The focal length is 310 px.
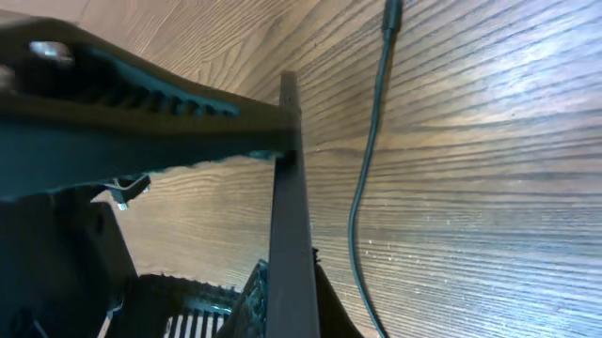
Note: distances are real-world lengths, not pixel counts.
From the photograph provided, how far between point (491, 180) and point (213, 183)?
0.310m

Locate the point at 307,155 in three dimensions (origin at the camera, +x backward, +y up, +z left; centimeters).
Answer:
(-27.7, 1.1, -0.8)

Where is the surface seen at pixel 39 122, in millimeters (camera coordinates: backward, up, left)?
(-53, 8, 46)

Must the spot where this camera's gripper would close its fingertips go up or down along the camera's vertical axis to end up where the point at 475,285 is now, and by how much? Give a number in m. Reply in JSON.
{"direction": "down", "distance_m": 0.042}

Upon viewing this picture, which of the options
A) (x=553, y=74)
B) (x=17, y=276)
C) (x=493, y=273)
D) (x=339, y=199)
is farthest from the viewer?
(x=339, y=199)

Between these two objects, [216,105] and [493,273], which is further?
[493,273]

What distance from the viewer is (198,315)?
14.2cm

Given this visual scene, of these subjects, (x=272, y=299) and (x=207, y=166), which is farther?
(x=207, y=166)

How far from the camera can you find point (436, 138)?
198mm

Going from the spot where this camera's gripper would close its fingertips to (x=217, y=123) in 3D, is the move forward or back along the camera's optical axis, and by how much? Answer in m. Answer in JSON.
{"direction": "back", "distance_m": 0.021}

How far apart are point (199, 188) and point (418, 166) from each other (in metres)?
0.307

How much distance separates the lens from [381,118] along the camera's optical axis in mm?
222

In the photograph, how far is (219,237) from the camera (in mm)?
408

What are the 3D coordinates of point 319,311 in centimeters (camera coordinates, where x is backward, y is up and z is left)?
(-6.5, -3.1, -0.4)

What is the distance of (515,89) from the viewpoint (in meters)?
0.165

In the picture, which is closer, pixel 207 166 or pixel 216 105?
pixel 216 105

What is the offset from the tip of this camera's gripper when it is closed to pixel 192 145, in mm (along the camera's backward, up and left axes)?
(27, 40, 24)

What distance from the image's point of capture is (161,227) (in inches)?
21.46

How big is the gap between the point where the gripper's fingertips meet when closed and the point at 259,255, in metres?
0.271

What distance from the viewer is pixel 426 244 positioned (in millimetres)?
215

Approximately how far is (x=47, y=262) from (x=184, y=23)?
1.160 ft

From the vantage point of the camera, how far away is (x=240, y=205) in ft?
1.188

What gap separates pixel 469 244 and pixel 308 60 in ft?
0.606

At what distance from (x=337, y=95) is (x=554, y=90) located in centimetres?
13.5

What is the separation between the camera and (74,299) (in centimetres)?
11.2

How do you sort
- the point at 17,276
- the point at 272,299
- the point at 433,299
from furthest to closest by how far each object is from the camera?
the point at 433,299 → the point at 17,276 → the point at 272,299

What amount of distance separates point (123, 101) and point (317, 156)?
7.64 inches
